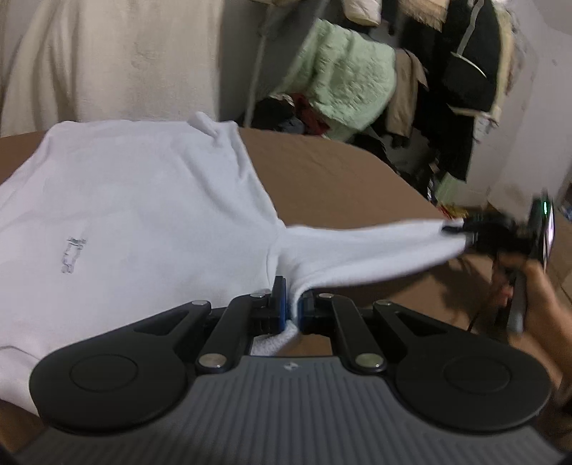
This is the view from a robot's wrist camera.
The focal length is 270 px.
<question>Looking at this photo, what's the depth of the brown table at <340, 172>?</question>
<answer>~51.0 cm</answer>
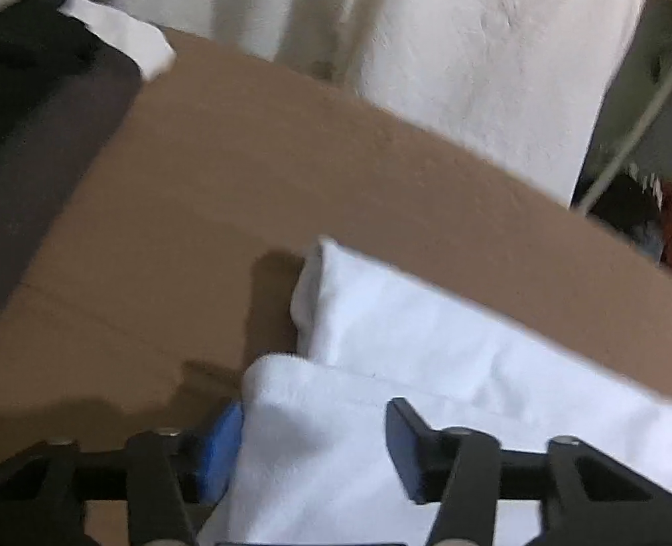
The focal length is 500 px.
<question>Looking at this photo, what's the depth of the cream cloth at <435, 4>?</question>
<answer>~61.8 cm</answer>
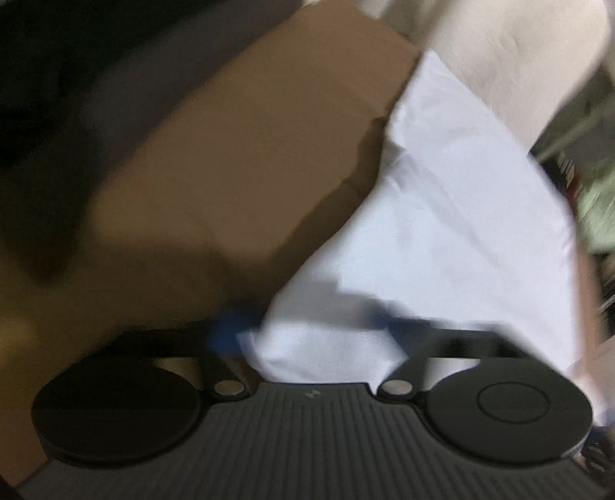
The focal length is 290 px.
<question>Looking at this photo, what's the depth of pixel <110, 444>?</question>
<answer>~3.7 cm</answer>
